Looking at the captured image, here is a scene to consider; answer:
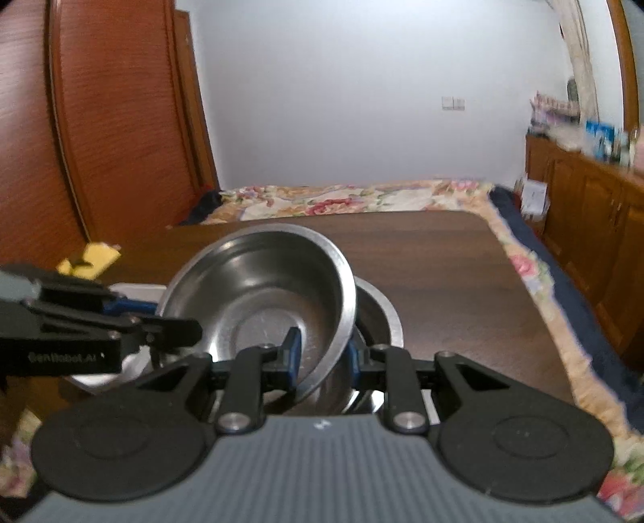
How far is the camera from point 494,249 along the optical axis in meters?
0.33

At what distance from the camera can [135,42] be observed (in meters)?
0.79

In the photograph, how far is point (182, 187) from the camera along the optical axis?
4.186ft

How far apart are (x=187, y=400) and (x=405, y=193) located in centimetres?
134.2

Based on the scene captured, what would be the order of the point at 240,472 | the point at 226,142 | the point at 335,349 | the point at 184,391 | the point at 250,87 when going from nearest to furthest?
the point at 240,472 → the point at 184,391 → the point at 335,349 → the point at 250,87 → the point at 226,142

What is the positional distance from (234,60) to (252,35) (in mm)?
242

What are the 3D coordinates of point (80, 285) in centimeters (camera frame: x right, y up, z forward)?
(-16.4, -1.4, 15.0)

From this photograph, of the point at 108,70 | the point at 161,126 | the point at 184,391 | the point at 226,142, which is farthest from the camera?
the point at 226,142

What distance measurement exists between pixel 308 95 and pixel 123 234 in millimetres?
1557

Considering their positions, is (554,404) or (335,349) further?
(335,349)

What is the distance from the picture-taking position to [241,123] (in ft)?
6.75

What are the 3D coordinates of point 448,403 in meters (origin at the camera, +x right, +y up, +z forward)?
(0.033, -0.037, 0.069)

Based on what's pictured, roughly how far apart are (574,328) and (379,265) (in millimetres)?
539

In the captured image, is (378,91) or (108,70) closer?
(108,70)

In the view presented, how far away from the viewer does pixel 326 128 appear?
1.96 metres

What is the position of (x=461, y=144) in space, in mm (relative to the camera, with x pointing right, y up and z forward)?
(955, 836, 1801)

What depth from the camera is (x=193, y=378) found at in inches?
2.92

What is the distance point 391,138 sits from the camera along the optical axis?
190.5cm

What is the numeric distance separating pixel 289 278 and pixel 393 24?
6.936 feet

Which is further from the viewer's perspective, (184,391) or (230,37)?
(230,37)

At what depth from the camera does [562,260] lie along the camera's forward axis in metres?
1.30

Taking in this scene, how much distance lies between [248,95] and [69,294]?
224.3cm

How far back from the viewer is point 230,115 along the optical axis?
2.04 metres
